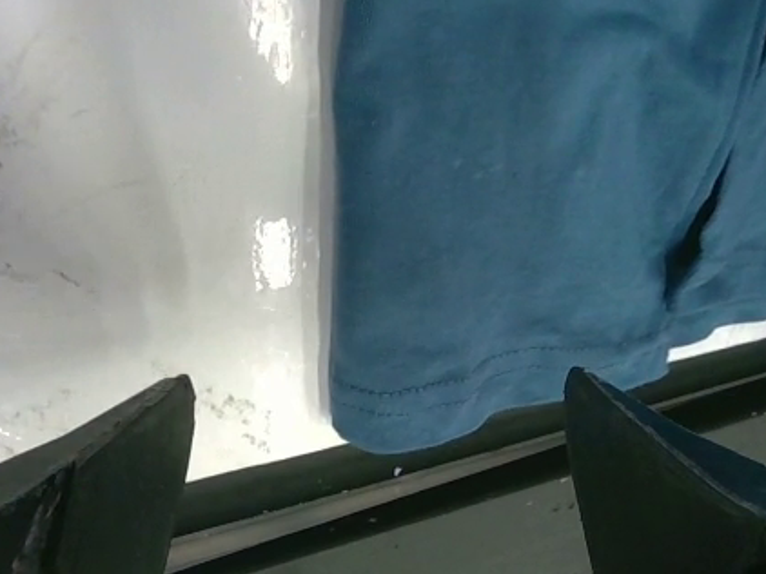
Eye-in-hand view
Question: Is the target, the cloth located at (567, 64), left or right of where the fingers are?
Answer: Right.

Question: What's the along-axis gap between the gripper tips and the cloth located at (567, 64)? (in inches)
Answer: 2.7 inches.

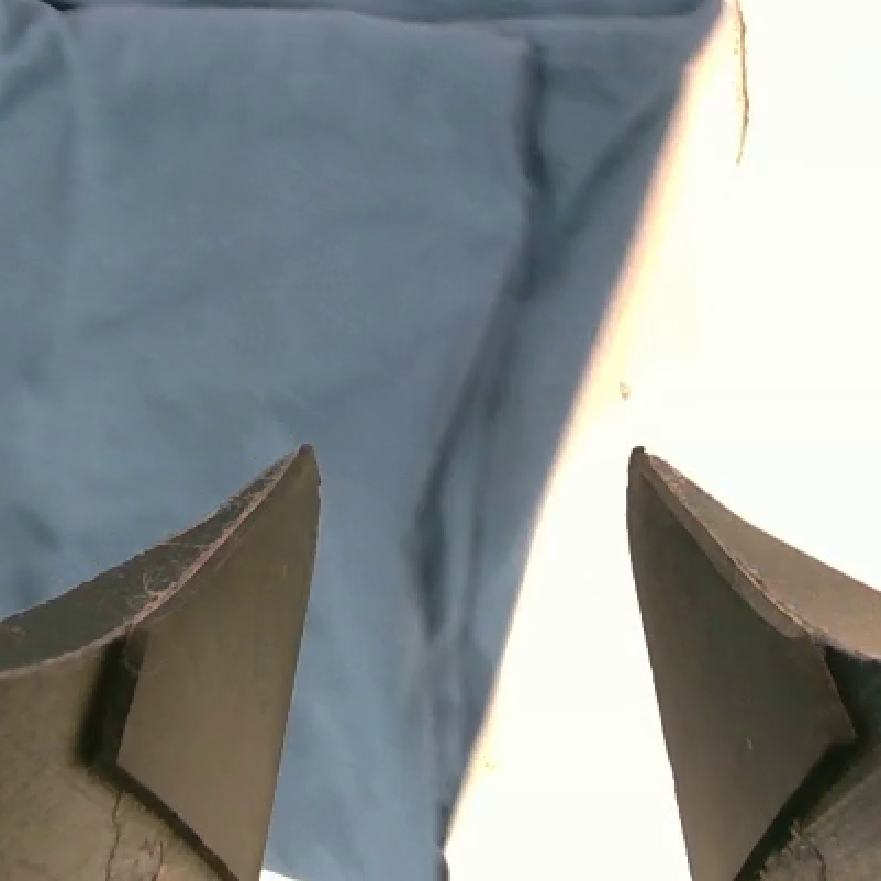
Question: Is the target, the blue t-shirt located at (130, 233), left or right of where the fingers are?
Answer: Left.

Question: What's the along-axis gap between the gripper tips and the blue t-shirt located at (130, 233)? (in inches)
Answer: 3.8 inches.

